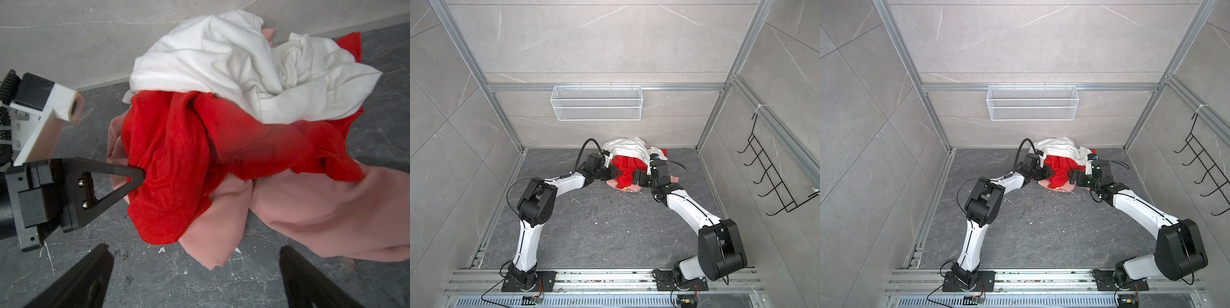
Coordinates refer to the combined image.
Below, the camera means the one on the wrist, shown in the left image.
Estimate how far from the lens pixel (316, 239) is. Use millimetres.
188 mm.
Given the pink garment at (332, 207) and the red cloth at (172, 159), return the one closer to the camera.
The red cloth.
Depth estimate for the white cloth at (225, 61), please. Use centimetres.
17.4 cm.
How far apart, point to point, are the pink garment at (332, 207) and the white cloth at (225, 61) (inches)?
7.5 in.
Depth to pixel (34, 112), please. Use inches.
6.0 in.
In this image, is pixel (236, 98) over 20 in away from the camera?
No.
